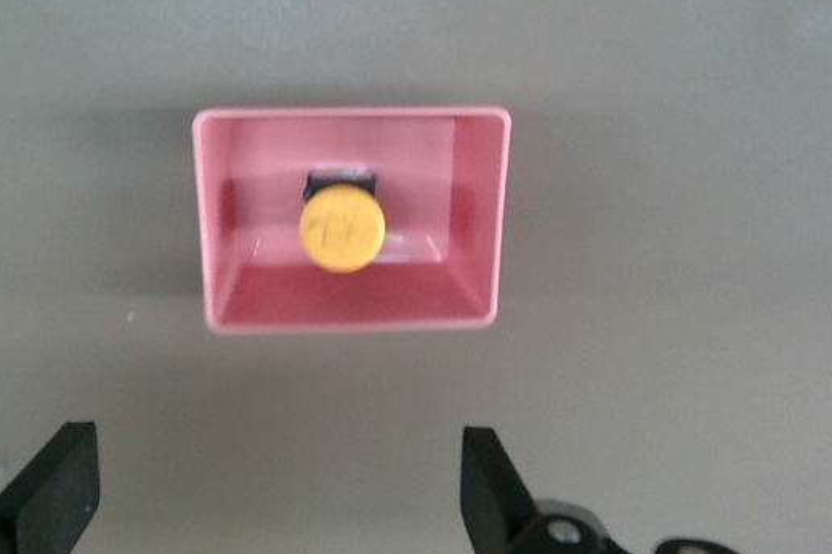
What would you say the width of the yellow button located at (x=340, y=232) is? approximately 39mm
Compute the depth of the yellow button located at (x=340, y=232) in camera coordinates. approximately 280mm
